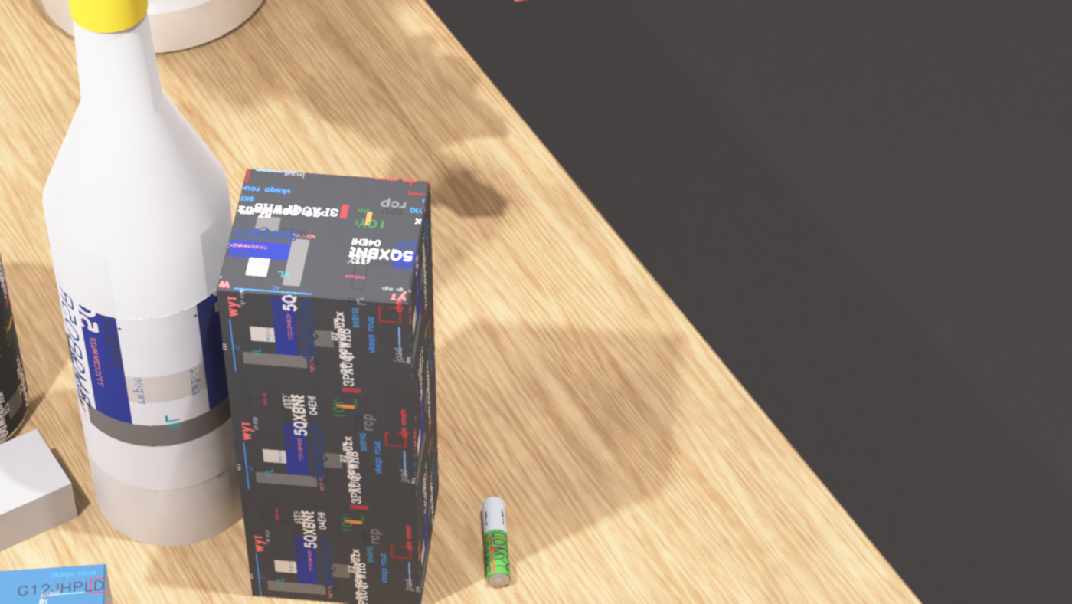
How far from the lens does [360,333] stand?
1009 mm

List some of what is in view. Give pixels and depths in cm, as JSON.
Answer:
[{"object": "battery", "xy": [495, 542], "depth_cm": 115.0}]

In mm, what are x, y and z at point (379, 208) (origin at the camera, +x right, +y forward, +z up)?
(-63, 1030, 38)

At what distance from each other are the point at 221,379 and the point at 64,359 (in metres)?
0.17

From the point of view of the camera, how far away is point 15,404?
1193 millimetres

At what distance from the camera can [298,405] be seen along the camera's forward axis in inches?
41.08

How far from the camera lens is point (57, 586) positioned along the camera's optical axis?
1052 mm

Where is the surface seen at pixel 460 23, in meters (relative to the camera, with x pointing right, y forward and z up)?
(-0.077, 2.594, 0.283)

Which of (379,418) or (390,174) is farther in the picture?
(390,174)

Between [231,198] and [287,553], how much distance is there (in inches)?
10.39

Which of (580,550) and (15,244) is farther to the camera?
(15,244)

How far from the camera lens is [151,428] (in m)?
1.10

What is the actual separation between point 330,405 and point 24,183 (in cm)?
35.0

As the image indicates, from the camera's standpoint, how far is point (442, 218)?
1.31m

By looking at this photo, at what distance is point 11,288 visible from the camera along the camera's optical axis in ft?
4.17

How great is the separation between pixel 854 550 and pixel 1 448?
1.287 feet

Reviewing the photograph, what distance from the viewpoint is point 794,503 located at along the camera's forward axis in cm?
118.1

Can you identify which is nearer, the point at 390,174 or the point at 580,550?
the point at 580,550
